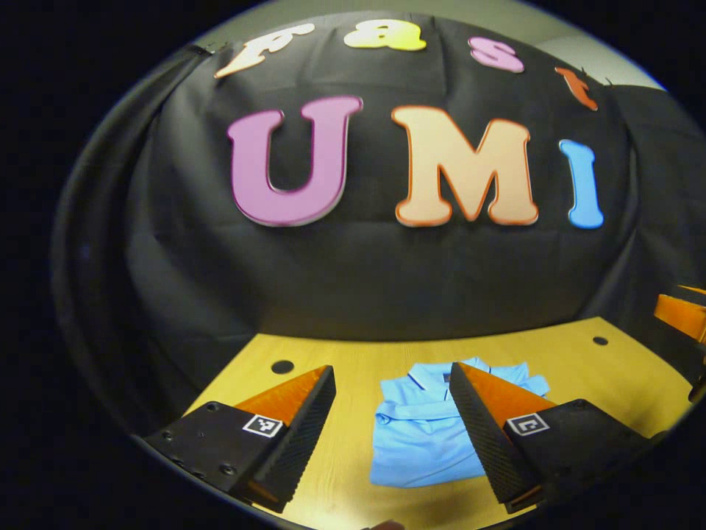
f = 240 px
Operator: point column 210, row 162 further than 72 cm from cam
Write 1 for yes and 0 for no.
Robot: 0
Operator: Check if point column 507, row 184 is closer to camera than point column 325, row 353. Write 1 for yes and 0 for no.
Robot: 1
Operator: What distance separates point column 496, row 190 from the camera?
Robot: 38.6 cm.
Operator: Distance of point column 507, row 184 relative to point column 562, row 147?
Robot: 22.6 cm.
Operator: how far away is point column 496, row 190 from point column 529, row 118
Robot: 25.2 cm.
Operator: Is the separation between point column 529, row 118 and the camera under 13 cm? Write 1 for yes and 0 for no.
Robot: 0
